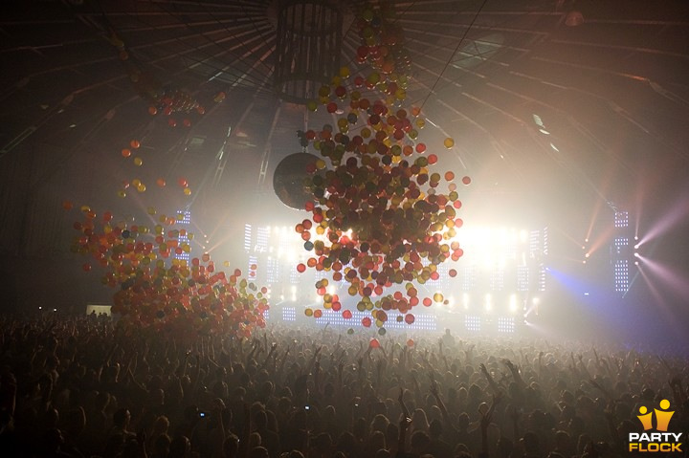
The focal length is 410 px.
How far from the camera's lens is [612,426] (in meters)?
3.48

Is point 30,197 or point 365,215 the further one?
point 30,197

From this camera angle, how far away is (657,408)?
12.9ft

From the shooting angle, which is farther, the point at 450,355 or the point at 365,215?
the point at 450,355

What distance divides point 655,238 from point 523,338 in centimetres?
529

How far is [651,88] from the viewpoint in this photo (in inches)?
272

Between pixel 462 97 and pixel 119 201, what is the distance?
39.9ft

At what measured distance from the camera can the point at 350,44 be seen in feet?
24.1

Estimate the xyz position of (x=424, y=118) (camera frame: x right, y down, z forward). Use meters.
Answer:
(1.86, -2.58, 9.64)

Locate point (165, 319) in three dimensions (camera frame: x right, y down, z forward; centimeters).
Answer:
(-385, 195, 891)

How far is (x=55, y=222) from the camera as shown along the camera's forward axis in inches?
514

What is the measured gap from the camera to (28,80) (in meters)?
8.49

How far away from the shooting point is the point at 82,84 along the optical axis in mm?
8703

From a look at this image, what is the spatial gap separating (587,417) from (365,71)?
6977mm

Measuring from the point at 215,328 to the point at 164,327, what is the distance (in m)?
1.05

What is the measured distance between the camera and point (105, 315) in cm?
1216

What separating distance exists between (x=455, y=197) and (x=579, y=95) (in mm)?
3215

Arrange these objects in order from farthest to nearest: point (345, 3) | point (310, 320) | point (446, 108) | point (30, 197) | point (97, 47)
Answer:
1. point (310, 320)
2. point (30, 197)
3. point (446, 108)
4. point (97, 47)
5. point (345, 3)

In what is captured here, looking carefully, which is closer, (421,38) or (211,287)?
(421,38)

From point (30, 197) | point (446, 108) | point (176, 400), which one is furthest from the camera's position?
point (30, 197)

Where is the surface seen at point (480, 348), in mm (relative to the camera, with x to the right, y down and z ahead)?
(3137, 2752, 9547)

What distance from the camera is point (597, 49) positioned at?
631cm

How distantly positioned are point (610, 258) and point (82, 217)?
1835cm
